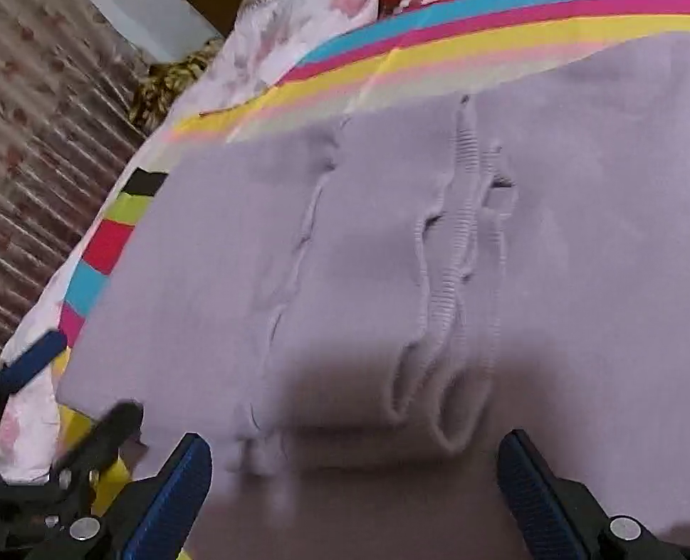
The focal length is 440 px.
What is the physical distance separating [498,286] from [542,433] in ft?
0.181

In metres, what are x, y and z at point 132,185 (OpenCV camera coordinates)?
(-0.293, -0.137, 0.552)

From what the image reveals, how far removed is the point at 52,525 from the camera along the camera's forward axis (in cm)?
12.9

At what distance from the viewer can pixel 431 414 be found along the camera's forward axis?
0.121m

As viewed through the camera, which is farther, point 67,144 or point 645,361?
point 67,144

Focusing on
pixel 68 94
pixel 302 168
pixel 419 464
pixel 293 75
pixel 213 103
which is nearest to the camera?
pixel 419 464

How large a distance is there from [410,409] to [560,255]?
74mm

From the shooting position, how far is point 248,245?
21.2 centimetres

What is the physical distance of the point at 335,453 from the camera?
0.136 meters

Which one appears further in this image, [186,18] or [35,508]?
[186,18]

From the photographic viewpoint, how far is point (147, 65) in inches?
81.28

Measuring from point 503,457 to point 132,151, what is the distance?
7.733 feet

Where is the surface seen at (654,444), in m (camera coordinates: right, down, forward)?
(0.081, 0.041, 0.088)

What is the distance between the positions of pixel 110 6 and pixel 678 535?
2.779m

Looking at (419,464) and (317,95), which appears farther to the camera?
(317,95)

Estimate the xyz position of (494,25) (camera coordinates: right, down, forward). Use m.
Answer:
(0.113, -0.202, 0.288)

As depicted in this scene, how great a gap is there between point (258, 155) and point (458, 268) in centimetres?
15.2

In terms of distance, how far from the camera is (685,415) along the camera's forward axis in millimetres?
86

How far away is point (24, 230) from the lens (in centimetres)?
163.1

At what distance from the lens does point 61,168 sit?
175.0cm

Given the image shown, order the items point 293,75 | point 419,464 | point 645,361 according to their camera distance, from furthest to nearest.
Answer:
point 293,75 → point 419,464 → point 645,361

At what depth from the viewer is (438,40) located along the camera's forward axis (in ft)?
1.048

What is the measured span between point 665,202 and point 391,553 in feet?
0.477
